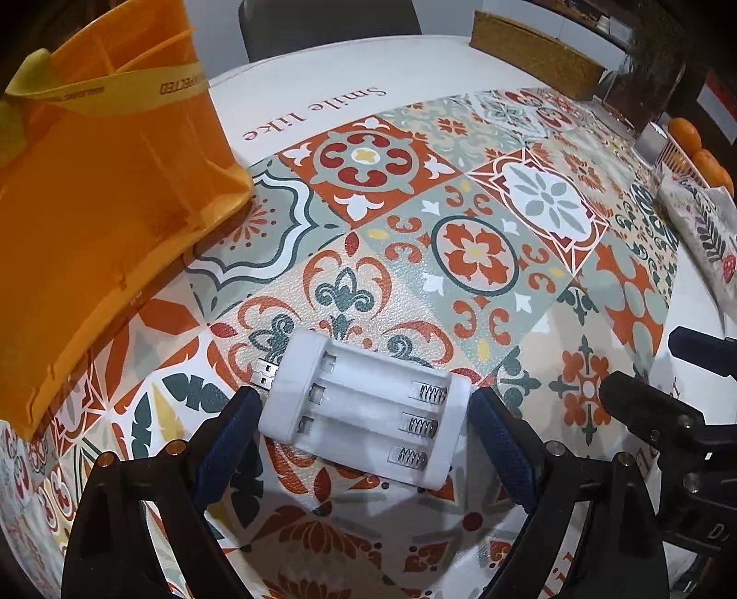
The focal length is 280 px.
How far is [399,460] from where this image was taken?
9.9 centimetres

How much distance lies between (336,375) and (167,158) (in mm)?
127

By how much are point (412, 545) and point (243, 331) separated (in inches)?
5.01

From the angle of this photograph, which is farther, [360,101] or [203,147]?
[360,101]

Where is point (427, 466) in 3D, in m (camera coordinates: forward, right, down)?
(0.091, 0.023, 0.056)

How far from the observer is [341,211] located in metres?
0.16

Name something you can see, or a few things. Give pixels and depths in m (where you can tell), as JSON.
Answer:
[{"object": "orange divided organizer bag", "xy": [101, 194]}, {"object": "white battery charger", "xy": [363, 409], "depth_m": 0.108}]

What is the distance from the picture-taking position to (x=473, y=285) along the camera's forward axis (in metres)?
0.14

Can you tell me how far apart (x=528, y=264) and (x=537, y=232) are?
0.03m

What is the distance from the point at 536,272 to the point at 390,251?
8.7cm

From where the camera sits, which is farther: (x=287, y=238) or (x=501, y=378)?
(x=287, y=238)

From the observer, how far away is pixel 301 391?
10.3 centimetres

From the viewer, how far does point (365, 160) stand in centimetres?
17.4

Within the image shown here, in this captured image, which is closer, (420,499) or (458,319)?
(420,499)

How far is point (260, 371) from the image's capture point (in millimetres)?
121

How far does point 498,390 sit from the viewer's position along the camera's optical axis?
11.8cm

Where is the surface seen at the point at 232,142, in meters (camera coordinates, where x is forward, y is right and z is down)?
(0.192, -0.114, -0.147)

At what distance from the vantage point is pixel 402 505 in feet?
0.33
